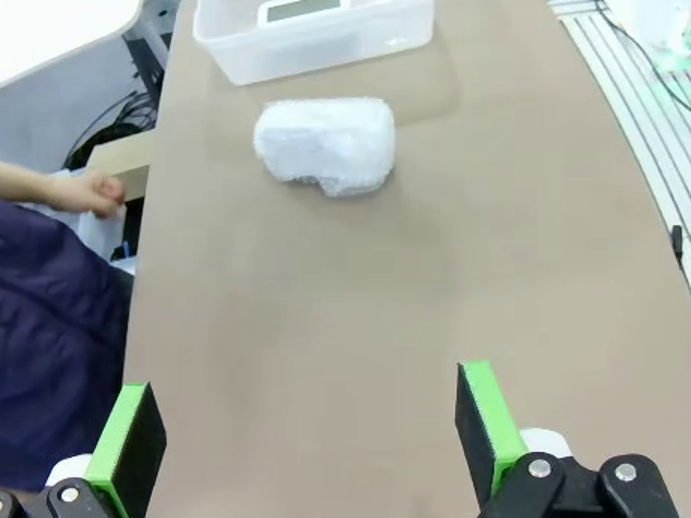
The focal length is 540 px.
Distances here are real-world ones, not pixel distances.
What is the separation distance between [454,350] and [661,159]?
47.6 centimetres

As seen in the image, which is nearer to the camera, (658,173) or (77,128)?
(658,173)

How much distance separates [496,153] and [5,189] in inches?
25.42

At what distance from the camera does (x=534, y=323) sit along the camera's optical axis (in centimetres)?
50.0

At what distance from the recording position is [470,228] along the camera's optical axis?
560 mm

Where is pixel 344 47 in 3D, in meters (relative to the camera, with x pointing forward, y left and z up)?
(0.681, -0.002, 0.278)

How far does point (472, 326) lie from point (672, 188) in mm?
418

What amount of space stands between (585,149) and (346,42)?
1.082 ft

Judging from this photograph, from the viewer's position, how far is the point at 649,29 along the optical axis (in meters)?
0.787

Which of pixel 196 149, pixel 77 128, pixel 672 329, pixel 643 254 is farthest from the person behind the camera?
pixel 77 128

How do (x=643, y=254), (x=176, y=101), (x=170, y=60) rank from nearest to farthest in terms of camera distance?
1. (x=643, y=254)
2. (x=176, y=101)
3. (x=170, y=60)

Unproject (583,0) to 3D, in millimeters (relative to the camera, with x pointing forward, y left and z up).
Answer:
(896, -466, 485)

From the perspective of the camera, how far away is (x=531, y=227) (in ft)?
1.797

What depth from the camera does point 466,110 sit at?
2.093ft

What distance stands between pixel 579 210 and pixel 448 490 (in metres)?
0.314

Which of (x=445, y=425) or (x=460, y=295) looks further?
(x=460, y=295)

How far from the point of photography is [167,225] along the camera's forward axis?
2.098ft

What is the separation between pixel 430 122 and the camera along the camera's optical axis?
0.639 m

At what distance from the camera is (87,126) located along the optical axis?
218.0cm

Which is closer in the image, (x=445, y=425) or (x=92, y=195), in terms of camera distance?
(x=445, y=425)

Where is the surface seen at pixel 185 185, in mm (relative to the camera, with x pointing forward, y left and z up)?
(664, 201, 92)

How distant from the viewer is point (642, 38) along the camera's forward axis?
809 mm

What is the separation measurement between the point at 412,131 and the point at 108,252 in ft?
4.534
